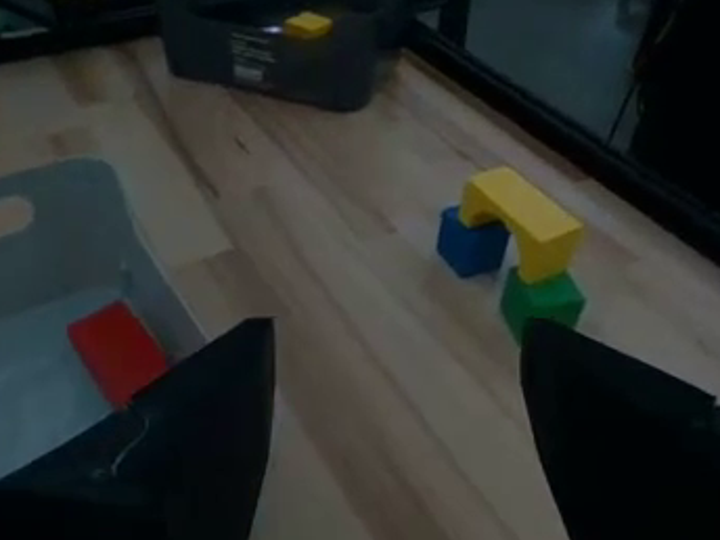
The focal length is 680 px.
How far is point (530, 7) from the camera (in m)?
3.053
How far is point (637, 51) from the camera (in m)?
2.562
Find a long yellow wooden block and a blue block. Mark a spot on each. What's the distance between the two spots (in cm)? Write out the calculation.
Long yellow wooden block: pixel (503, 197), depth ≈ 35.8 cm
Blue block: pixel (469, 248), depth ≈ 38.4 cm
Difference in the image plane ≈ 3.0 cm
Depth difference = 38.4 - 35.8 = 2.6 cm
Straight-line distance = √(difference in the image plane² + depth difference²) = √(3.0² + 2.6²) = 4.0 cm
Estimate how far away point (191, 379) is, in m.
0.080
